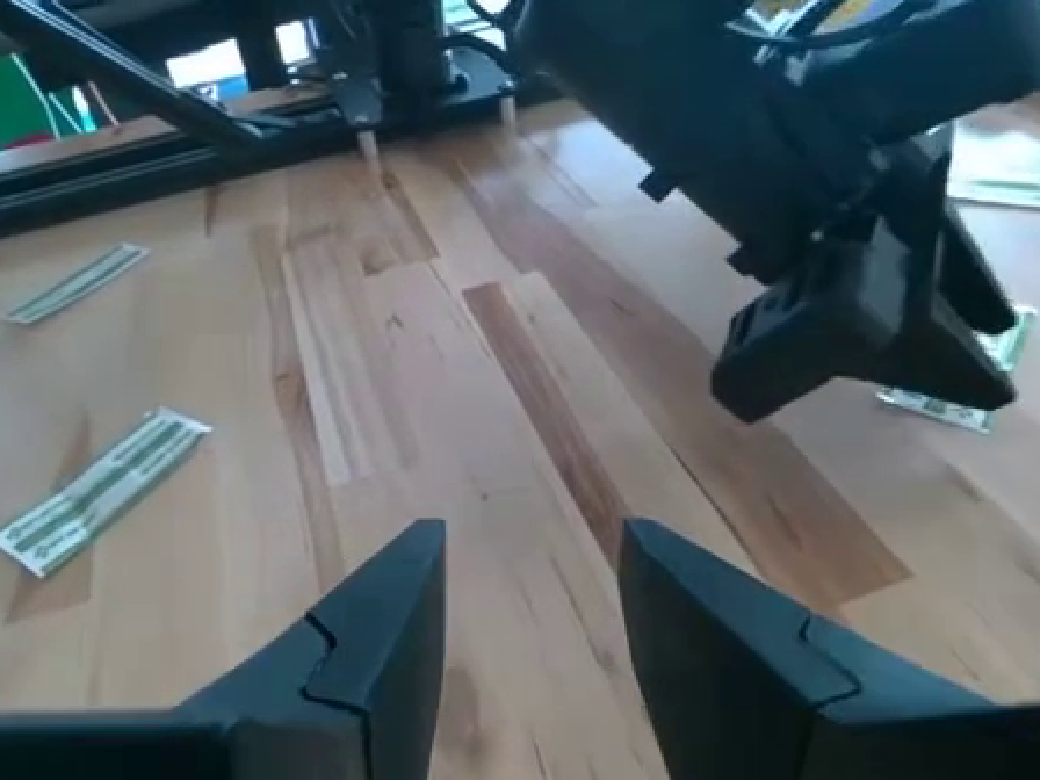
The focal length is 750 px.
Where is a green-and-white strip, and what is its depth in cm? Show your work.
Pixel: (56, 530)
Opposite edges: (14, 557), (196, 421)
Span in pixels = sqrt((196 - 14)**2 + (557 - 421)**2) = 227 px
Actual span ~ 9.0 cm
Distance from the camera = focal length * actual span / span in pixels = 750 * 9.0 / 227 = 29.7 cm
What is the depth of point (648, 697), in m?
0.093
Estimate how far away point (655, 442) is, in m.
0.297
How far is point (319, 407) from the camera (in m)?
0.340
